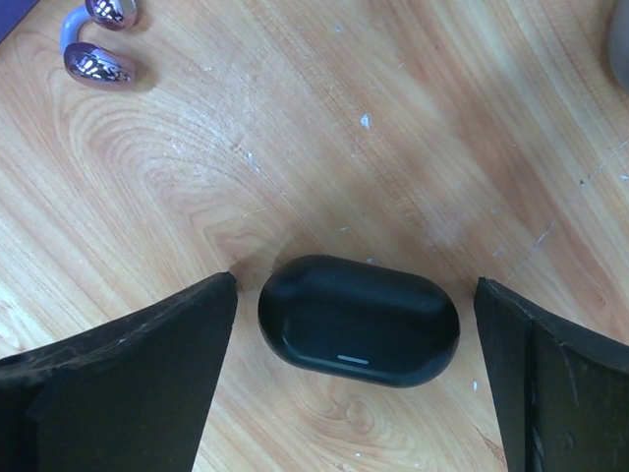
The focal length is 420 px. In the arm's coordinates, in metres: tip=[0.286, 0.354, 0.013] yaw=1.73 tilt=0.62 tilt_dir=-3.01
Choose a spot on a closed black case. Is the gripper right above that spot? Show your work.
Closed black case: at (359, 319)
Spot straight below the gripper: (353, 284)
Error right in the picture ≈ 0.002 m
Error up in the picture ≈ -0.003 m
Picture right, in the arm's axes = (cos(yaw), sin(yaw)) = (cos(1.73), sin(1.73)) = (-0.159, 0.987)
Picture up, in the arm's axes = (-sin(yaw), cos(yaw)) = (-0.987, -0.159)
Move = error right · picture right + error up · picture up = 0.002 · (-0.159, 0.987) + (-0.003) · (-0.987, -0.159) = (0.003, 0.002) m
Goal = tip + move = (0.286, 0.354) + (0.003, 0.002) = (0.289, 0.356) m
Length of the move = √(0.003² + 0.002²) = 0.004 m
Lined up (within 0.02 m)? 0.004 < 0.02, so yes
